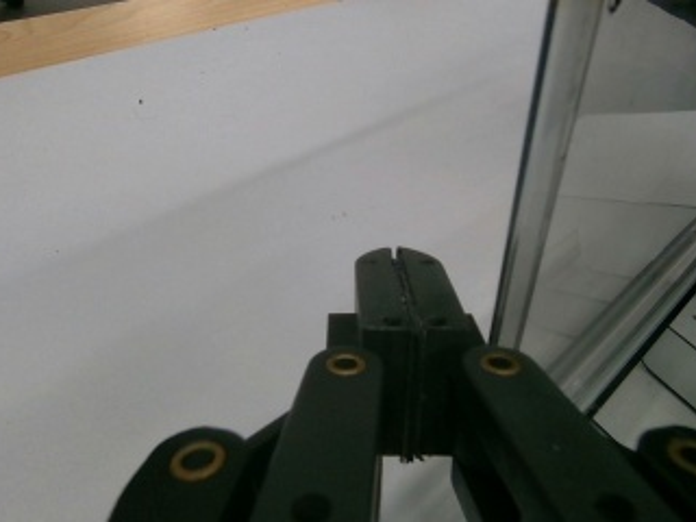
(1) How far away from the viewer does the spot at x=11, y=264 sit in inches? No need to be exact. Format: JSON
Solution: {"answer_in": 7}
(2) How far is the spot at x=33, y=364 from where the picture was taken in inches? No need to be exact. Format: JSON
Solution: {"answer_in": 6}
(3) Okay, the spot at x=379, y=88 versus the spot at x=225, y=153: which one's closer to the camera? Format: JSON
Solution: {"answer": "spot at x=225, y=153"}
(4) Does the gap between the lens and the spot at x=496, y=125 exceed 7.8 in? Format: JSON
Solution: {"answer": true}
